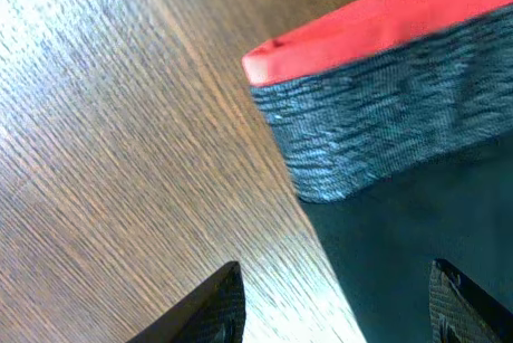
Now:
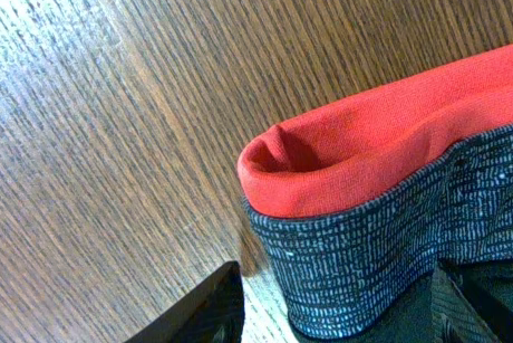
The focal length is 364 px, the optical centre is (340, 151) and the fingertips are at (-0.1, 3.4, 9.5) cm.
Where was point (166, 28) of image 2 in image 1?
out of view
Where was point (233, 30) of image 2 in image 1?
out of view
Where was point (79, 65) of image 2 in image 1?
[117, 11]
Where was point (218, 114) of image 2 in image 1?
[225, 41]
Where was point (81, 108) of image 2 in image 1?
[122, 47]
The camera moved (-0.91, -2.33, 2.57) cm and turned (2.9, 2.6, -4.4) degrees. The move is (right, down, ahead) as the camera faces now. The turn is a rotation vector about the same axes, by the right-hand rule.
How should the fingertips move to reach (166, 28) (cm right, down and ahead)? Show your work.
Same point in image 1: out of view, so can't triangulate
Depth by eye ≈ 8.7 cm
Right of the camera = (x − centre x) × depth ÷ focal length = (166 − 340) × 8.7 ÷ 364 = -4.2 cm
Down from the camera = (y − centre y) × depth ÷ focal length = (28 − 151) × 8.7 ÷ 364 = -2.9 cm
From the fingertips = (right, down, depth) − fingertips = (-4.2, -2.9, 8.7) − (-0.1, 3.4, 9.5) = (-4.1, -6.3, -0.8) cm
If I closed now, would that point be between the fingertips? no
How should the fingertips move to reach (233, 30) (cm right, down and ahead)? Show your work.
Same point in image 1: out of view, so can't triangulate
Depth by eye ≈ 8.7 cm
Right of the camera = (x − centre x) × depth ÷ focal length = (233 − 340) × 8.7 ÷ 364 = -2.6 cm
Down from the camera = (y − centre y) × depth ÷ focal length = (30 − 151) × 8.7 ÷ 364 = -2.9 cm
From the fingertips = (right, down, depth) − fingertips = (-2.6, -2.9, 8.7) − (-0.1, 3.4, 9.5) = (-2.5, -6.3, -0.8) cm
If I closed now, would that point be between the fingertips? no
